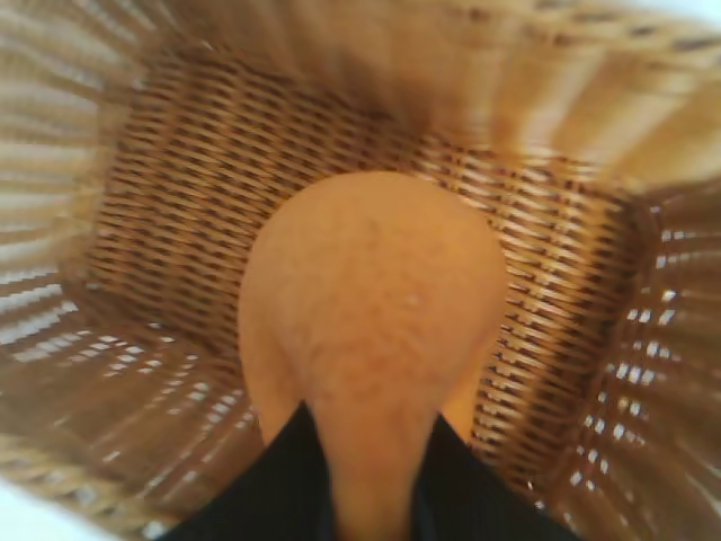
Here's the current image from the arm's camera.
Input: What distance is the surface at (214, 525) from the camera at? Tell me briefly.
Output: From the viewpoint of this photo, the surface at (214, 525) is 2.6 in away.
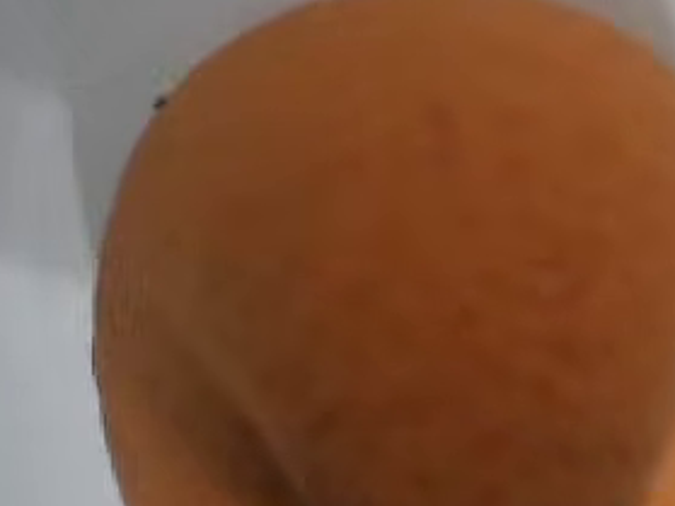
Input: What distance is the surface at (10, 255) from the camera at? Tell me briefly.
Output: From the viewpoint of this photo, the surface at (10, 255) is 7.1 in away.
